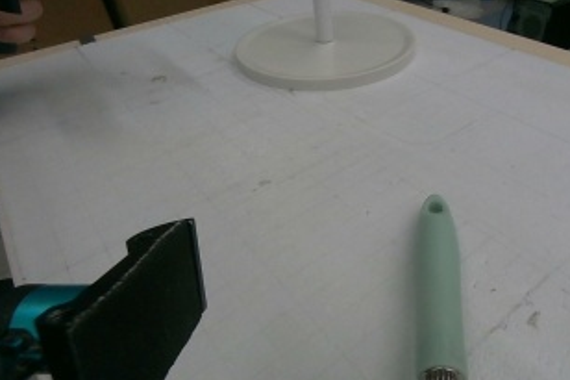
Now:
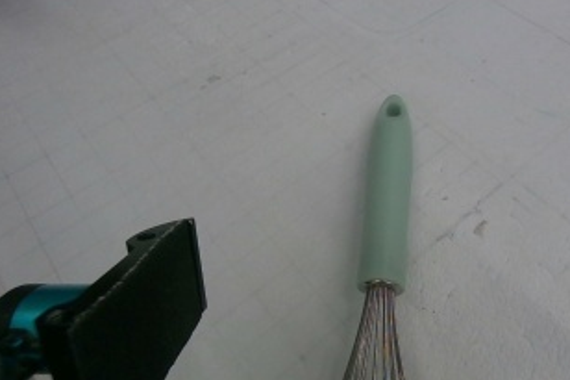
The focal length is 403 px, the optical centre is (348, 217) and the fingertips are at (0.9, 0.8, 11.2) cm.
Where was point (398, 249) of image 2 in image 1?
[457, 335]
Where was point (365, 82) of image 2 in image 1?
[404, 185]
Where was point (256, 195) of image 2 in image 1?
[305, 287]
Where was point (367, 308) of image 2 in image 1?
out of view
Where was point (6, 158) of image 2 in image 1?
[69, 251]
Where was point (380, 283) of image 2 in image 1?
[442, 370]
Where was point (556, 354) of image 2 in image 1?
out of view
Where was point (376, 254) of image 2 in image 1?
[434, 341]
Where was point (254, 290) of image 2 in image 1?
out of view
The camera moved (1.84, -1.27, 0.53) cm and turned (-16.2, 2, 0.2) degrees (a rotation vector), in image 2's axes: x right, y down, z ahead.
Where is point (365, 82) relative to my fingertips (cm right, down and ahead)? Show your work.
In image 1: (404, 185)
Lens distortion: small
Without the rotation = (404, 185) rotated by (16.2, -2, -0.2) degrees = (393, 65)
Shift in x = 393 - 365 = 28 px
Pixels from centre = 393 - 348 = 45 px
Depth = (focal length · move right - pixels from centre · move ahead) / shift = (403 · 1.84 - 45 · 0.53) / 28 = (741.52 - 23.85) / 28 = 717.67 / 28 = 25.6 cm
Right of the camera = (x - centre x) · depth / focal length = (365 - 348) · 25.6 / 403 = 1.1 cm
Down from the camera = (y - centre y) · depth / focal length = (82 - 217) · 25.6 / 403 = -8.6 cm
Offset = (right, down, depth) - fingertips = (1.1, -8.6, 25.6) - (0.9, 0.8, 11.2) = (0.2, -9.4, 14.4) cm
Between the fingers? no
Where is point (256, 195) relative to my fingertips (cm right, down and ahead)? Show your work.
In image 1: (305, 287)
Lens distortion: small
Without the rotation = (305, 287) rotated by (16.2, -2, -0.2) degrees = (291, 172)
Shift in x = 291 - 256 = 35 px
Pixels from centre = 291 - 348 = -57 px
Depth = (focal length · move right - pixels from centre · move ahead) / shift = (403 · 1.84 - (-57) · 0.53) / 35 = (741.52 - (-30.21)) / 35 = 771.73 / 35 = 22.0 cm
Right of the camera = (x - centre x) · depth / focal length = (256 - 348) · 22.0 / 403 = -5.0 cm
Down from the camera = (y - centre y) · depth / focal length = (195 - 217) · 22.0 / 403 = -1.2 cm
Offset = (right, down, depth) - fingertips = (-5.0, -1.2, 22.0) - (0.9, 0.8, 11.2) = (-5.9, -2.0, 10.8) cm
Between the fingers? no
